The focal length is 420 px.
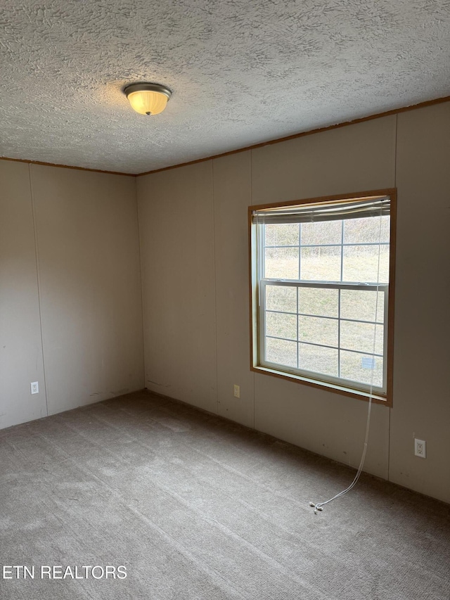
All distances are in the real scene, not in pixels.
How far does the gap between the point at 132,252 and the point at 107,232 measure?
0.37 m

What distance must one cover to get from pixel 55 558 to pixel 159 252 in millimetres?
2970

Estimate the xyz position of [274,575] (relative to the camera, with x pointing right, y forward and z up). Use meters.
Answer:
(0.25, 2.09, -1.36)

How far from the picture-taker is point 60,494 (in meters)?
2.81

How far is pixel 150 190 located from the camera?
179 inches

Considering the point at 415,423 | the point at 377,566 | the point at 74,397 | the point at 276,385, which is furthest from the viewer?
the point at 74,397

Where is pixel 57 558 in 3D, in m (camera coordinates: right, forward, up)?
(-0.89, 2.24, -1.37)

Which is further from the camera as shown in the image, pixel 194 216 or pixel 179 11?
pixel 194 216

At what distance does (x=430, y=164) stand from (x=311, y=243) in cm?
100

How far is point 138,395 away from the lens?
472 centimetres

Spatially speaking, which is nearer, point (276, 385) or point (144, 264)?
point (276, 385)

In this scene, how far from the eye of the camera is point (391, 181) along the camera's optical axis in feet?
8.87

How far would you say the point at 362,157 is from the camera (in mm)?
2836

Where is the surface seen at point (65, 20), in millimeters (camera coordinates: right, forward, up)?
(-575, 1522, 1008)

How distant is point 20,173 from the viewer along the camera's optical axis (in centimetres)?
385

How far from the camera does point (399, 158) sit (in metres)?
2.66

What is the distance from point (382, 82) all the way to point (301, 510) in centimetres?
249

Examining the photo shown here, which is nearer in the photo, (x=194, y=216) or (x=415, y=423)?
(x=415, y=423)

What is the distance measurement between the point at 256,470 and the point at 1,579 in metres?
1.66

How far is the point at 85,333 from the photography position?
4406 millimetres

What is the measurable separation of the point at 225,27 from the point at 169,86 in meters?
0.63

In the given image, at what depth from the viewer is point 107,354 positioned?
460 cm

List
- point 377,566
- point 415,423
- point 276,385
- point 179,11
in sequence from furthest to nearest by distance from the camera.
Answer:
1. point 276,385
2. point 415,423
3. point 377,566
4. point 179,11
